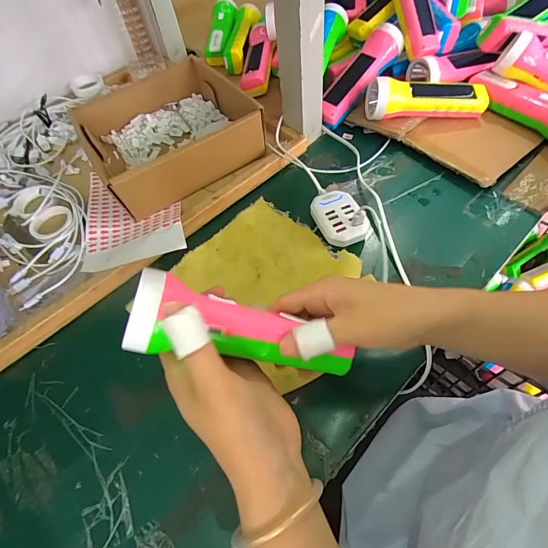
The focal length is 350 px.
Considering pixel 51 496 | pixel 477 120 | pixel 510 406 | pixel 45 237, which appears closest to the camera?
pixel 51 496

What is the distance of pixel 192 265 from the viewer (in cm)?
40.1

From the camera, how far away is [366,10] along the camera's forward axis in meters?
0.52

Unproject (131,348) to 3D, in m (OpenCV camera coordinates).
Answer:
(-0.088, 0.046, 0.215)

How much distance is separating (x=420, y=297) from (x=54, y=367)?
0.35 metres

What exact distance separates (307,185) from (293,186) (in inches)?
0.79

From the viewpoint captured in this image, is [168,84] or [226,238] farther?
[168,84]

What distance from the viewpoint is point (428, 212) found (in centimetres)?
43.0

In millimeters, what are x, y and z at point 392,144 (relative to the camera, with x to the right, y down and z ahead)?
(166, -182, 487)

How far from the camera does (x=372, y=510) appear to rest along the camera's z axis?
37.9 cm

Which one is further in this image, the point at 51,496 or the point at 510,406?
the point at 510,406

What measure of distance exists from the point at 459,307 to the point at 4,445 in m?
0.41

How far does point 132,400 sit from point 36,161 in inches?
16.29

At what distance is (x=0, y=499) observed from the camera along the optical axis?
0.30 m

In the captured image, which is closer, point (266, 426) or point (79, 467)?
point (266, 426)

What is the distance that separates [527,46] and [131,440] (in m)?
0.66

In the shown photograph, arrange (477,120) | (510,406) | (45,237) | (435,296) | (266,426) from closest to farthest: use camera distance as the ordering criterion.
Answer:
1. (266,426)
2. (435,296)
3. (510,406)
4. (45,237)
5. (477,120)

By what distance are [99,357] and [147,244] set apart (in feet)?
0.44

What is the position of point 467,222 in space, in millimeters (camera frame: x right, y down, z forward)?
(233, -62, 416)

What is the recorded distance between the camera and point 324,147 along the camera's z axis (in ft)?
1.63

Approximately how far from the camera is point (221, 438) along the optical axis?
192 mm

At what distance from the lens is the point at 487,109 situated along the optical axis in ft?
1.59

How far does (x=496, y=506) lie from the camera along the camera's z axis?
0.727ft
